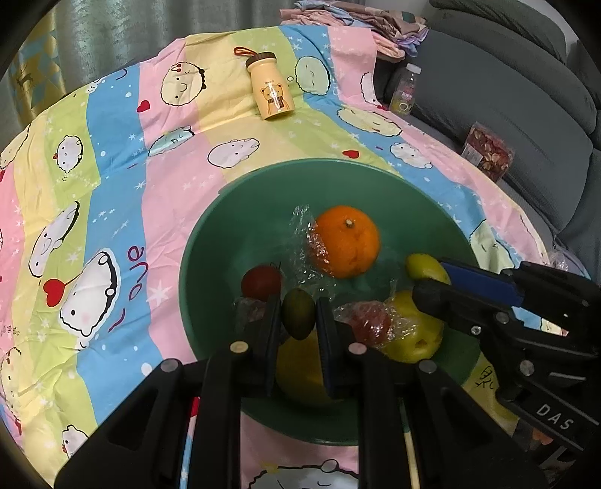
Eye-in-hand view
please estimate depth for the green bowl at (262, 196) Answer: About 182 millimetres from the camera.
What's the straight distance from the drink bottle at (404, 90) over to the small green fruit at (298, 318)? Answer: 648 millimetres
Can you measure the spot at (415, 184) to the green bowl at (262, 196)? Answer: The distance is about 251 millimetres.
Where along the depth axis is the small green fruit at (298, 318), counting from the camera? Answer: Maybe 112 millimetres.
